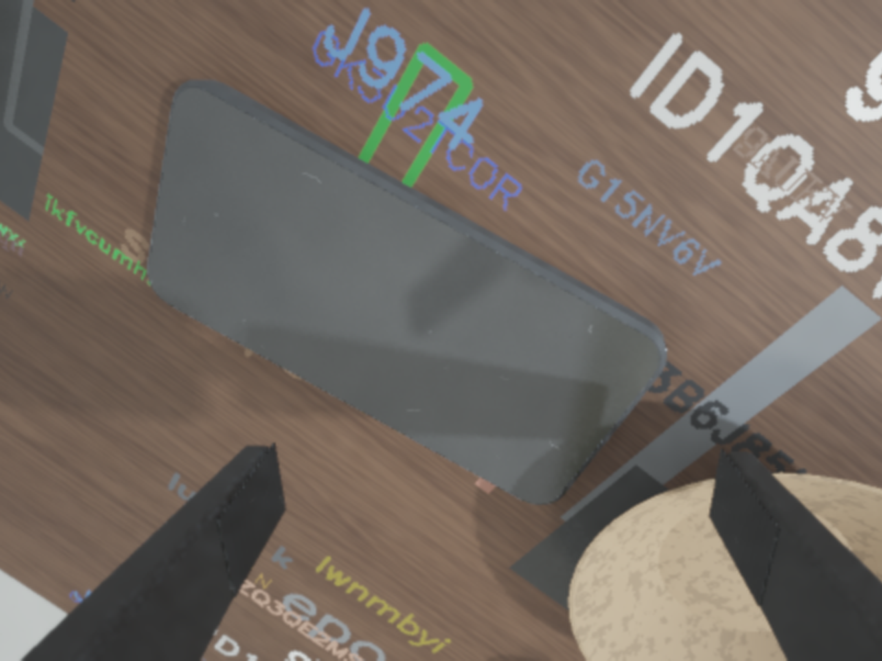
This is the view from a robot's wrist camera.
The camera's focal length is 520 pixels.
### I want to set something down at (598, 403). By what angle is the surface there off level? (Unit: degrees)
0

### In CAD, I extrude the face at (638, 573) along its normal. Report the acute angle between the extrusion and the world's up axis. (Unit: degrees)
39

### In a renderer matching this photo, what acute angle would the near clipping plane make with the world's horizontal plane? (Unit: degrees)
31

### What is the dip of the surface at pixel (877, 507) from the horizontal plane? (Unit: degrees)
41

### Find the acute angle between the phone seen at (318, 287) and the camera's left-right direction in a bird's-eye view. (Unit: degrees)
24

